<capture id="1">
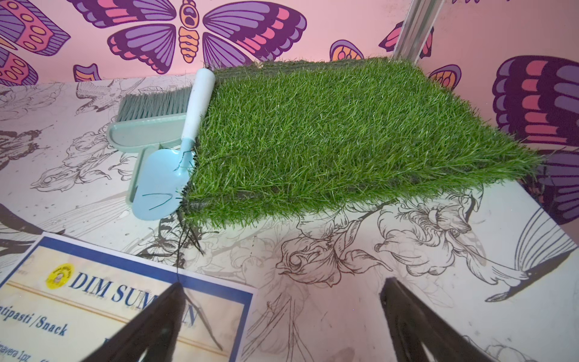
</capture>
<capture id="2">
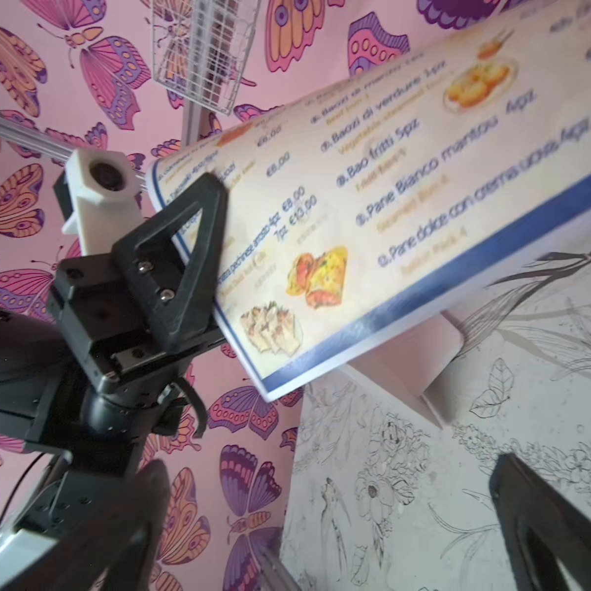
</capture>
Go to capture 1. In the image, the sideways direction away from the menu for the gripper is right.
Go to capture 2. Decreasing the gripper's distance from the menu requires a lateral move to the right.
